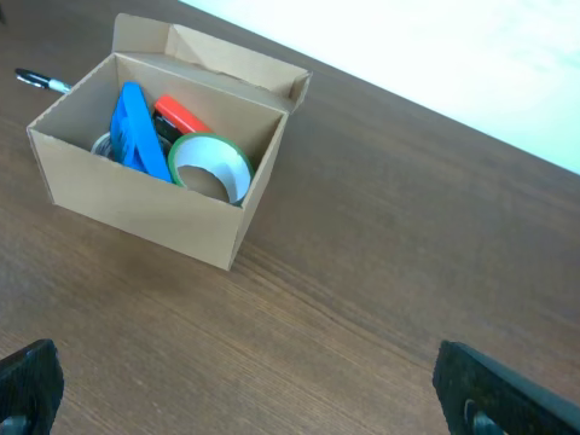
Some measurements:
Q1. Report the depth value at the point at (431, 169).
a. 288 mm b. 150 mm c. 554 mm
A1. c

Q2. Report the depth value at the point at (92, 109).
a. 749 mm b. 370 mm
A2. b

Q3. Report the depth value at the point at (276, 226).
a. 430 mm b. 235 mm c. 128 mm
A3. a

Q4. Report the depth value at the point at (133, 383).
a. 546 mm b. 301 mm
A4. b

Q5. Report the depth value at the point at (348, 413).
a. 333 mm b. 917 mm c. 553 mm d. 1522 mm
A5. a

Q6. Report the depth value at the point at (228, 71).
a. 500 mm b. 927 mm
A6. a

